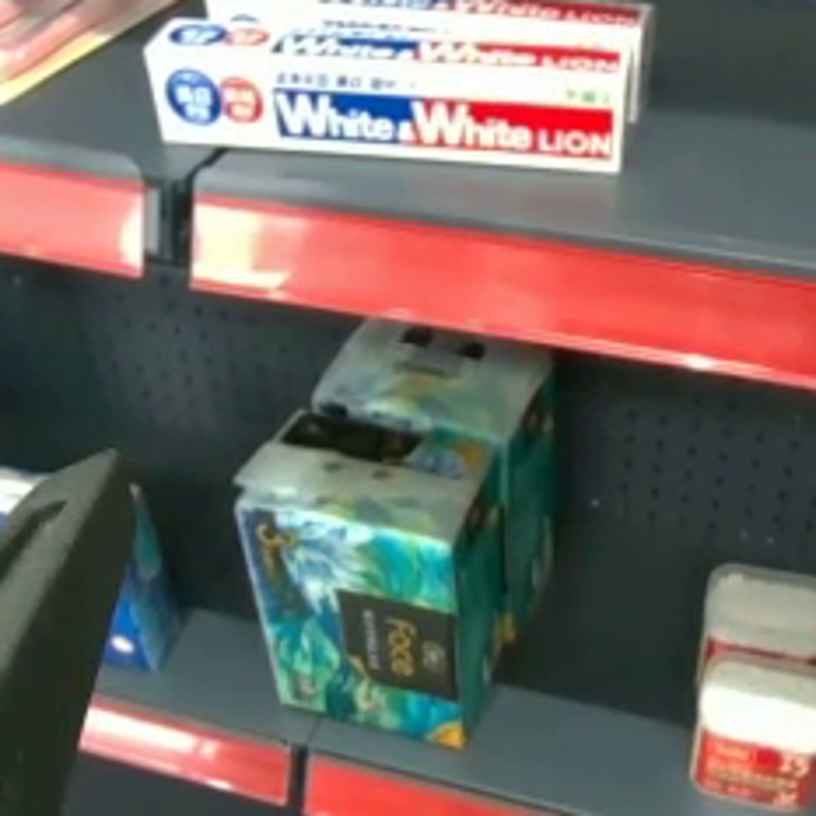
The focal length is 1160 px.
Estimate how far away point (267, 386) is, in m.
0.90
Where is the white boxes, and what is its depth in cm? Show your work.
Position in the image: (393, 75)
Opposite edges: (150, 78), (625, 110)
Size in the image = √((625 − 150)² + (110 − 78)²) = 476 px
Physical size ≈ 20.3 cm
Distance from the camera = focal length × physical size ÷ size in the image = 1160 × 20.3 ÷ 476 = 49.5 cm
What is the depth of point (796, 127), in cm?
52.4
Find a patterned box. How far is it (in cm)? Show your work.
Position in the image: (393, 530)
Opposite edges: (253, 579), (499, 579)
Size in the image = 499 − 253 = 246 px
Physical size ≈ 14.4 cm
Distance from the camera = focal length × physical size ÷ size in the image = 1160 × 14.4 ÷ 246 = 67.9 cm
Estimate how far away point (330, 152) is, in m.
0.50
